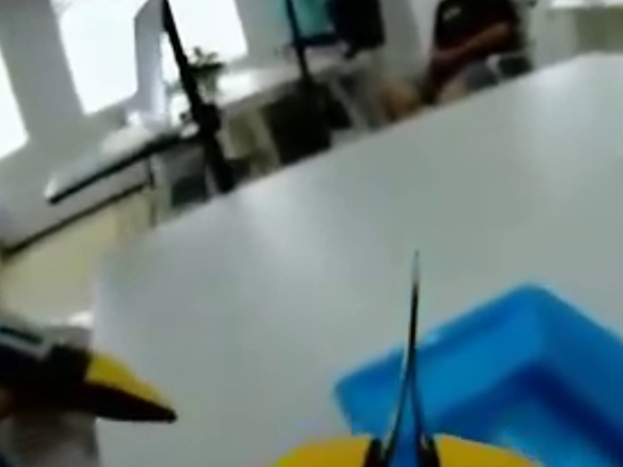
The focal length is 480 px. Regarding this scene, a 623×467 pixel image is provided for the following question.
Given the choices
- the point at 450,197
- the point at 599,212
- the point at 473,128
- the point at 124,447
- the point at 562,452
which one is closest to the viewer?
the point at 562,452

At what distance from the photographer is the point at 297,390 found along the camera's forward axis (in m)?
0.313

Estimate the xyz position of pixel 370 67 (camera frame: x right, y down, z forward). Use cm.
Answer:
(26.8, -79.3, 219.0)

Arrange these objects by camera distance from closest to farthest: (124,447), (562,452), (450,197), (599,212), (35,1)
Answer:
1. (562,452)
2. (124,447)
3. (599,212)
4. (450,197)
5. (35,1)

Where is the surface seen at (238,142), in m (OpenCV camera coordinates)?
(-0.437, -0.526, 2.780)

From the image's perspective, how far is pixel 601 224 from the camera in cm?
35.9

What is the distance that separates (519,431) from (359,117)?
218.8cm

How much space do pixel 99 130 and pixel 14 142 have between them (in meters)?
0.808

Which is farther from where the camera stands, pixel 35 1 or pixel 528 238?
pixel 35 1

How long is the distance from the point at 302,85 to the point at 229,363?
186.6 centimetres

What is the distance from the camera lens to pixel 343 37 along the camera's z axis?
193.6 cm

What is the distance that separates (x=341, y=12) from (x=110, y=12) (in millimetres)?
2630

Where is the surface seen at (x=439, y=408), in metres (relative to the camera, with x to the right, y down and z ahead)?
(0.068, 0.099, 0.249)

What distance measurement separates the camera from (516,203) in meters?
0.442

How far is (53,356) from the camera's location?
0.212 meters

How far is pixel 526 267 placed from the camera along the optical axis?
348 millimetres

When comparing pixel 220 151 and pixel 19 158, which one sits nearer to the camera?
pixel 220 151

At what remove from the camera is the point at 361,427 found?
21.2 cm

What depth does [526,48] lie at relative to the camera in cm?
203.2

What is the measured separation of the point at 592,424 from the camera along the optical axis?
0.664ft

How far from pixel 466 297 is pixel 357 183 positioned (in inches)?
12.13

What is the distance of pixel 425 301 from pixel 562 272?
0.107m

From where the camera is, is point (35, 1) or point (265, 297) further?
point (35, 1)
